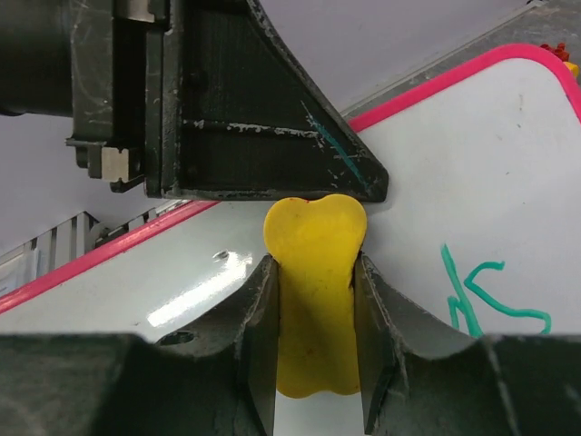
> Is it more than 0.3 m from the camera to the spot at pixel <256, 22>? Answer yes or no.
no
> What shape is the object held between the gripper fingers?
It is shaped like a bone, with rounded lobes at the top end and a narrower middle.
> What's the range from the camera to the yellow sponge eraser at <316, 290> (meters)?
It's about 0.134 m away.
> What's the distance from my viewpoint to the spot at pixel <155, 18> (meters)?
It's roughly 0.113 m from the lens.
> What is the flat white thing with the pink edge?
A whiteboard
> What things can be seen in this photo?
A yellow object held between black gripper fingers, a white board with a pink border and green marks, a black mechanical part, and some small red and yellow things in the top right corner.
